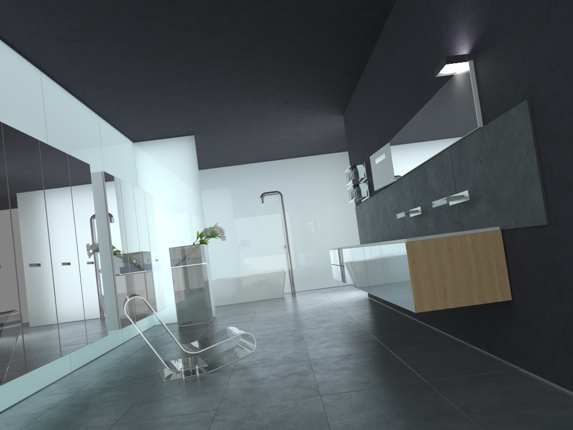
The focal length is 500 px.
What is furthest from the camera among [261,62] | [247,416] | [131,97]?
[131,97]

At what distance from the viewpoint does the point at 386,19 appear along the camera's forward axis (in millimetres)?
6105

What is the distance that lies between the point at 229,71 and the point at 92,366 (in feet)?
14.4

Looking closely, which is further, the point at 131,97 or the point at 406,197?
the point at 131,97

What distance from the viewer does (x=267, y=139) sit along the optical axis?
11505 millimetres

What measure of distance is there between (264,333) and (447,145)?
12.8 ft

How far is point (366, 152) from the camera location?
840 cm

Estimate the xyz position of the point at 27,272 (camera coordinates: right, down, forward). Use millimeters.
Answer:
(-2352, 423, 4508)

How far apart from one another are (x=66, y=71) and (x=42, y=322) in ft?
11.2

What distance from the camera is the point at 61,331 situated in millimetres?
5021

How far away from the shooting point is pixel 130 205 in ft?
26.3

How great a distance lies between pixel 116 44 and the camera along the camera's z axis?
5.84 meters

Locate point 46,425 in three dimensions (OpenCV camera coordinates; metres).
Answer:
(-1.88, 1.56, 3.88)

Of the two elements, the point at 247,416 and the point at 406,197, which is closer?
the point at 247,416

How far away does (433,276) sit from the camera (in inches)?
146

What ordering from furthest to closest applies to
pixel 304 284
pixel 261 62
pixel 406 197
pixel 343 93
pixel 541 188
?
pixel 304 284 → pixel 343 93 → pixel 261 62 → pixel 406 197 → pixel 541 188

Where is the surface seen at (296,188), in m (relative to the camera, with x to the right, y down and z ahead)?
(0.29, -1.06, 14.09)

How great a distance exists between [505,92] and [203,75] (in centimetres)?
475

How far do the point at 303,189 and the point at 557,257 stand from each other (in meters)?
11.2

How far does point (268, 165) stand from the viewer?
14.1 meters

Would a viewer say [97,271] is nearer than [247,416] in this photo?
No

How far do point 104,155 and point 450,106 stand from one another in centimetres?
597

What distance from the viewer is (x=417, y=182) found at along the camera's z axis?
567 centimetres
